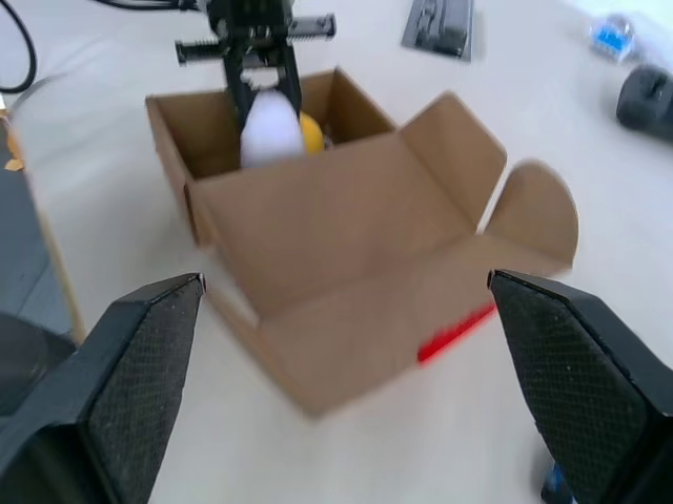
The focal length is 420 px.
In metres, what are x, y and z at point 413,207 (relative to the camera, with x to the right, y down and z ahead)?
(0.055, -0.030, 0.276)

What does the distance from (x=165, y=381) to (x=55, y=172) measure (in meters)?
0.306

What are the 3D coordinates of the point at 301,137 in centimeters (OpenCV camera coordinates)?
(-1.9, -7.6, 27.1)

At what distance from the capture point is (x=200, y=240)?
240 mm

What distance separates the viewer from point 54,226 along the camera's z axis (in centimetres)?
27.9

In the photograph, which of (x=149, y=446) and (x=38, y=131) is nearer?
(x=149, y=446)

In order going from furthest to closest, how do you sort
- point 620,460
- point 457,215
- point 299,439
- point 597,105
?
1. point 597,105
2. point 457,215
3. point 299,439
4. point 620,460

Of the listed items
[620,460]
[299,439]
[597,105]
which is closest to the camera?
[620,460]

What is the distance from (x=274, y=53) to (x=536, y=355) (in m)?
0.258

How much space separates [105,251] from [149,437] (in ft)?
0.765

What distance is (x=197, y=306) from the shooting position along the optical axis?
0.325 ft

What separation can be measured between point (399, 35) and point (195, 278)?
1.695ft

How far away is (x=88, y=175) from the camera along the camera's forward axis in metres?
0.310

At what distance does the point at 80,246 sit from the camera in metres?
0.270

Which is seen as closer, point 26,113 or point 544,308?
point 544,308

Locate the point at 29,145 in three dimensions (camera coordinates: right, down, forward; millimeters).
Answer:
(-241, -86, 327)

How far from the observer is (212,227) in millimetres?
215

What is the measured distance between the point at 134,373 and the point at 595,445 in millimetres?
74

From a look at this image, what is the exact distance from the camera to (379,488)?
0.195m

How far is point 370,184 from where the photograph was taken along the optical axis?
270 millimetres

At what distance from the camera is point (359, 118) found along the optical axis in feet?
1.063

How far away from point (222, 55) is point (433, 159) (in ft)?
0.512

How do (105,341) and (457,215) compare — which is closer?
(105,341)
